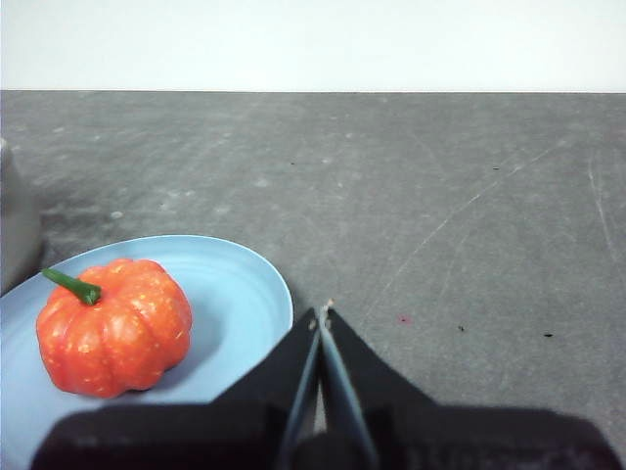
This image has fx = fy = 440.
> From where the camera sits, does the spot at (287, 123) lie nearer than the spot at (401, 172)?
no
> In this image, is the spot at (104, 430) over 10cm away from the camera?
no
> Measure how far the spot at (287, 123) and the spot at (514, 35) are from each other.
about 36.2cm
> Where along the depth axis is the spot at (234, 120), counting from the camera?
about 64.4cm
> Note to self: check how much farther the spot at (606, 44) is from the camera than the spot at (536, 404).
about 39.8cm
